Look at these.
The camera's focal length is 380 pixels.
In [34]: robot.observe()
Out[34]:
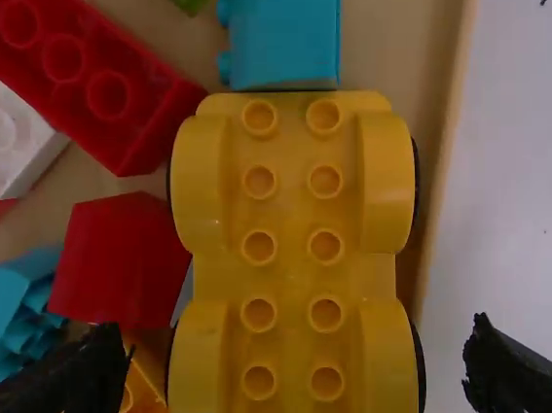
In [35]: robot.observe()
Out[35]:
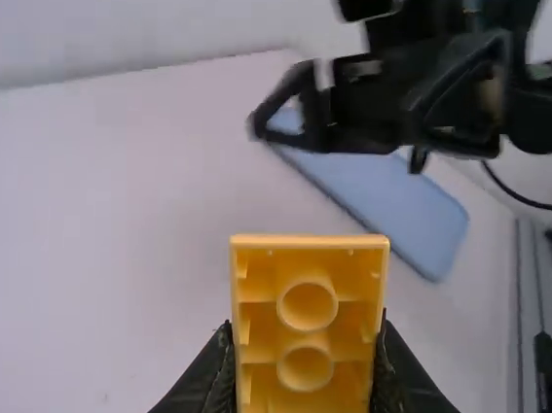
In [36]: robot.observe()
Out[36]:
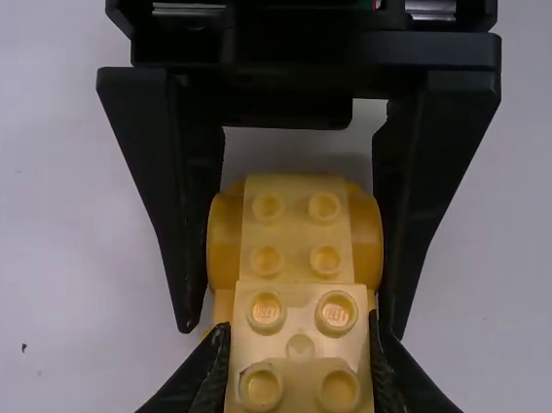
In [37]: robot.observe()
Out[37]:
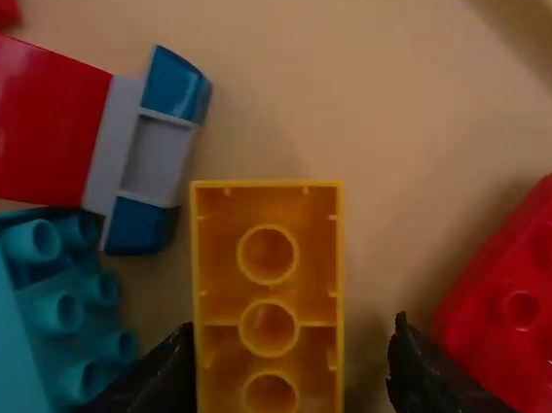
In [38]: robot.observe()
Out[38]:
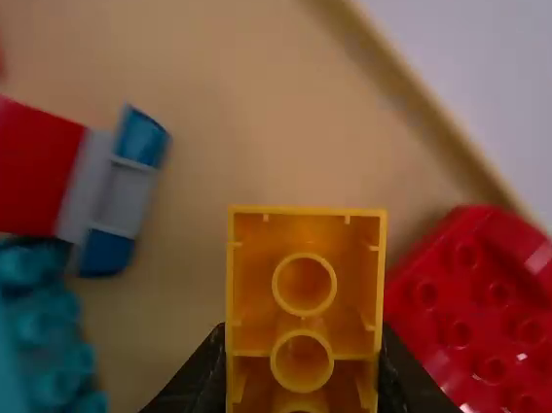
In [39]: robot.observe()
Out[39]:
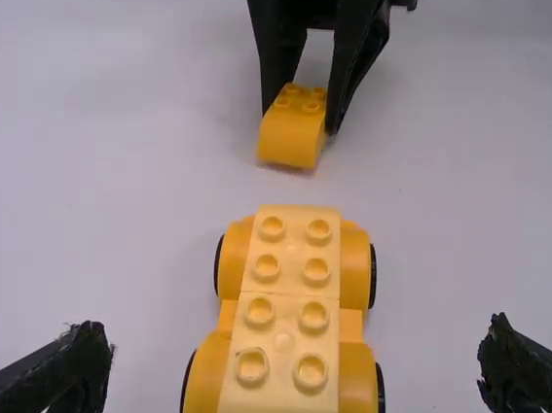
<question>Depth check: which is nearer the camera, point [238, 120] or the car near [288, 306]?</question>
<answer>The car near [288, 306] is the nearer one.</answer>
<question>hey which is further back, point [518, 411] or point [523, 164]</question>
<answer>That would be point [523, 164].</answer>
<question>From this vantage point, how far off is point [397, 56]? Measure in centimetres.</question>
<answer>Depth: 28.9 centimeters.</answer>
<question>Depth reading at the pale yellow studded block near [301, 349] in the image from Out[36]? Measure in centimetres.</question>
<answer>Depth: 8.4 centimeters.</answer>
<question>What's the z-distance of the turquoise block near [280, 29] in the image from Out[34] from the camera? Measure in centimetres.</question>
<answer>It's roughly 8.8 centimeters from the lens.</answer>
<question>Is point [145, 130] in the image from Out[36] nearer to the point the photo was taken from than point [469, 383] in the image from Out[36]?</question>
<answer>Yes</answer>
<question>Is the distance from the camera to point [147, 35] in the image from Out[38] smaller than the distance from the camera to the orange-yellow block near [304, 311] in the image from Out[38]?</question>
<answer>No</answer>
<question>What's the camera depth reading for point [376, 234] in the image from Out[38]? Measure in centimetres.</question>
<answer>About 7.8 centimeters from the camera.</answer>
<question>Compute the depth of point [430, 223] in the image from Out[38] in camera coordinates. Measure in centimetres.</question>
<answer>Estimated at 13.0 centimeters.</answer>
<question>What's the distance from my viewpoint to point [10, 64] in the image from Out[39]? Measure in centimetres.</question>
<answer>It's roughly 30.3 centimeters from the lens.</answer>
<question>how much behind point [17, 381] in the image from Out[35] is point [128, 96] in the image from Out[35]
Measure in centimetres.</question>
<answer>Estimated 26.5 centimeters.</answer>
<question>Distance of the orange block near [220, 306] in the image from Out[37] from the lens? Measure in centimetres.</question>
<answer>8.5 centimeters.</answer>
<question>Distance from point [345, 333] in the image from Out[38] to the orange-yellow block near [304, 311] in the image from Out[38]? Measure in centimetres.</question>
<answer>Close to 1.2 centimeters.</answer>
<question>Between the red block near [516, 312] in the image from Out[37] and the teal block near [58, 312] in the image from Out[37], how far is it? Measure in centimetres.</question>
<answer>Best guess: 9.8 centimeters.</answer>
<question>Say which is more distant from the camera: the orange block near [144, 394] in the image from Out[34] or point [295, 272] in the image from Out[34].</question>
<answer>Probably the orange block near [144, 394] in the image from Out[34].</answer>
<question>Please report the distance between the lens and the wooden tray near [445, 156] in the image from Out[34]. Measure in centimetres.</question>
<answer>10.5 centimeters, roughly.</answer>
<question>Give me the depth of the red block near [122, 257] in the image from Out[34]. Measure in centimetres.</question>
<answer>About 9.9 centimeters.</answer>
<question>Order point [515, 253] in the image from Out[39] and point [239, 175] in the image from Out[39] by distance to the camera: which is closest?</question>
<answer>Point [515, 253] in the image from Out[39] sits closer.</answer>
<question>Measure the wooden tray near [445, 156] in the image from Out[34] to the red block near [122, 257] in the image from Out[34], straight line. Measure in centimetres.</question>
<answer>Around 9.1 centimeters.</answer>
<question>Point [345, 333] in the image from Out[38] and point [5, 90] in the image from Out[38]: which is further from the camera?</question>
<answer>I'd go with point [5, 90] in the image from Out[38].</answer>
